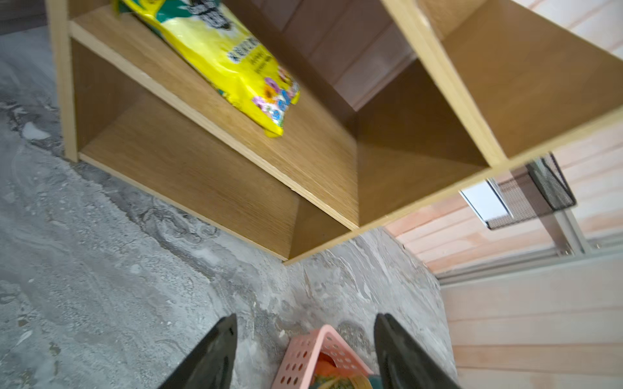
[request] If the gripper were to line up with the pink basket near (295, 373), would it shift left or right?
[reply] left
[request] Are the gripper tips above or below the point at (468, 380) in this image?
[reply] above
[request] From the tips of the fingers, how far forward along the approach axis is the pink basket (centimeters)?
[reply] 8.6 cm
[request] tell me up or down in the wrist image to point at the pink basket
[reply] down
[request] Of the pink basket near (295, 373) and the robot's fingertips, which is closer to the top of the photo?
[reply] the robot's fingertips
